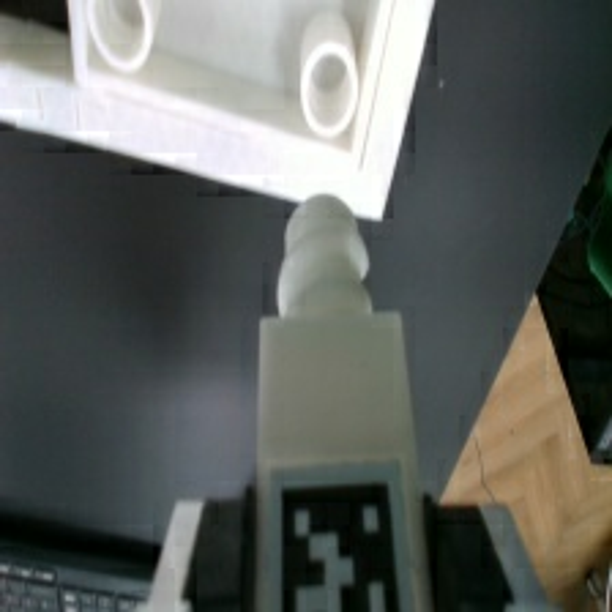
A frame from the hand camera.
How far does the point at (591,534) lie from the point of view of this shot? A rough figure will do. Spell it out.
seventy inches
The point at (157,443) is further than the white tray near (165,132) by how much? A rough figure will do. Spell it out.
six inches
Report the depth value at the point at (495,484). A rough figure will do. Spell it out.
sixty-three inches
Estimate the distance from the camera to the point at (129,545). A rough figure will do. Spell it out.
nineteen inches
Give me the depth of the point at (173,132). A rough figure will do. Spell it out.
ten inches
Which is further off, the point at (493,457) or the point at (157,307)?
the point at (493,457)
